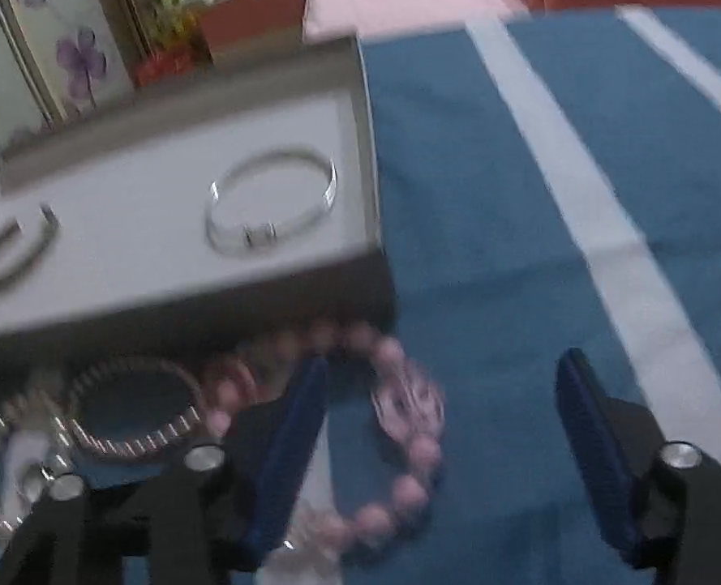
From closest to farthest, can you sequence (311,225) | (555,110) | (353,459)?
(353,459) < (311,225) < (555,110)

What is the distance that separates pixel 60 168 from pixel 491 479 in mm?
374

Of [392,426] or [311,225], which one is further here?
[311,225]

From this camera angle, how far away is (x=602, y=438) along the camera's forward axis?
0.082 m

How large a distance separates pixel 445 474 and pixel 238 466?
0.271ft

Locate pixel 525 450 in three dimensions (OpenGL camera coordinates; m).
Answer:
(0.049, -0.050, -0.143)

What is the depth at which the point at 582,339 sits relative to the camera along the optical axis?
0.161m

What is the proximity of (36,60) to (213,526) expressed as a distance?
1813mm

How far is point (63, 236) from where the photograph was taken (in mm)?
278

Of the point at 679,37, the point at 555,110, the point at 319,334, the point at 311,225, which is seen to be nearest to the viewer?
the point at 319,334

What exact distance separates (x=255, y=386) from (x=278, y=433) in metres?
0.085

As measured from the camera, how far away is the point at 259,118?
12.05 inches

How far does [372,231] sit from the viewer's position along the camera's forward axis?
21.3 cm

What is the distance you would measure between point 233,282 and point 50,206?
24.1 centimetres

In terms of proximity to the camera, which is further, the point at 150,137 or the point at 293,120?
the point at 150,137

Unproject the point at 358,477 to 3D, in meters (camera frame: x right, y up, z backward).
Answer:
(-0.002, -0.059, -0.151)

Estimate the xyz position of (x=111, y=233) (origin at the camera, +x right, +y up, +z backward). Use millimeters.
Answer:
(-147, 30, -265)

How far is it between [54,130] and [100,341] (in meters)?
0.246

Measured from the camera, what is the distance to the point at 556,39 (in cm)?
30.7

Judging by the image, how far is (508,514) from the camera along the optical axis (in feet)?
0.431

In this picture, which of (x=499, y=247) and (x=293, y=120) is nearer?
(x=499, y=247)

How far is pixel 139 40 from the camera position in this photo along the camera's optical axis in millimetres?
2015

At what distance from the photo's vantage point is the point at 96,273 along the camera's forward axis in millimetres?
245
